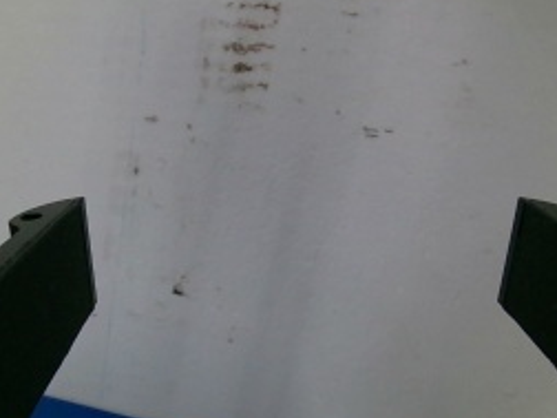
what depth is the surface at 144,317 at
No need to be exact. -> roughly 29 centimeters
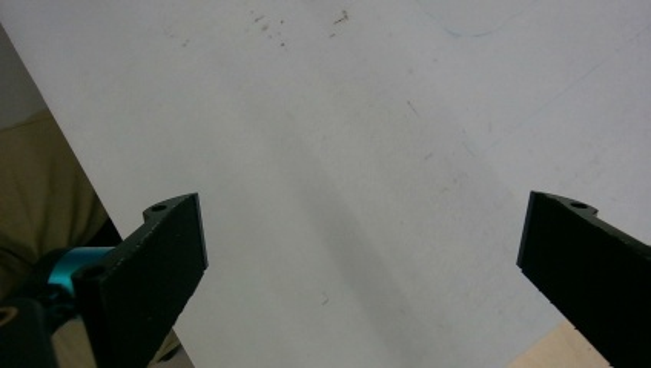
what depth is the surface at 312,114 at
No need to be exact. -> roughly 26 centimeters
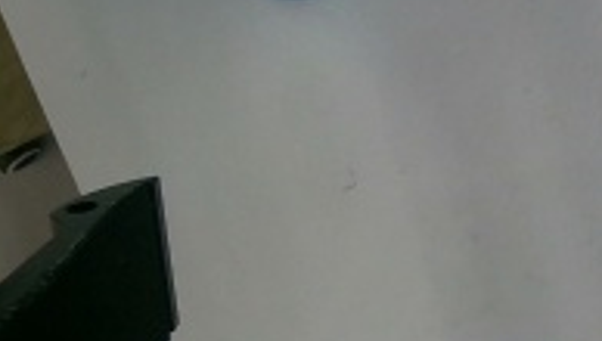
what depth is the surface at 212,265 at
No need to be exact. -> roughly 28 centimeters
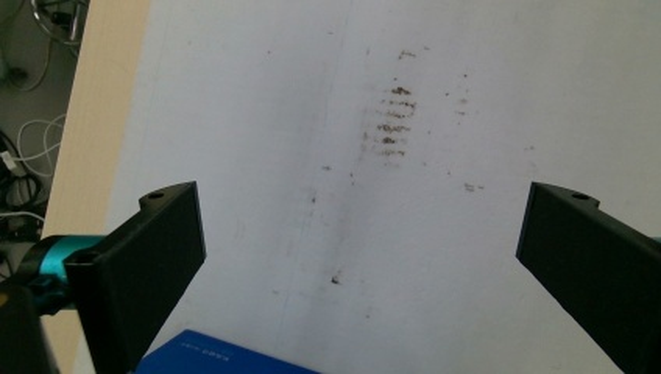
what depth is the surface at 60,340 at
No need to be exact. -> roughly 37 centimeters
